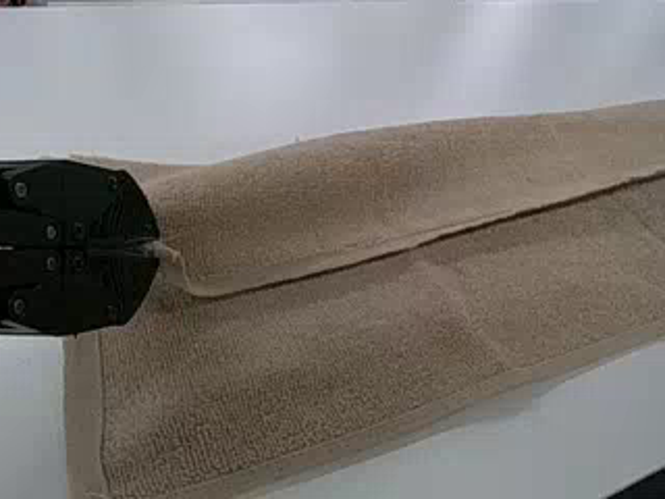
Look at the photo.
Q1. The point at <400, 296>: less than 0.2 meters from camera?
A1. No

Q2. Assess if the point at <408, 433> is at a larger distance from the camera than the point at <647, 302>.
A2. No

Q3. Estimate the true distance between the point at <587, 165> and the point at <400, 296>. (in metres)
A3. 0.222 meters

Q4. Which is nearest the camera out of the point at <183, 381> and the point at <547, 148>?
A4. The point at <183, 381>

Q5. Tell me the distance between the camera and the point at <445, 30>. (in metres)
A5. 0.589 meters

Q6. From this vantage point, how far off is the point at <587, 165>, in metres?
A6. 0.372 meters

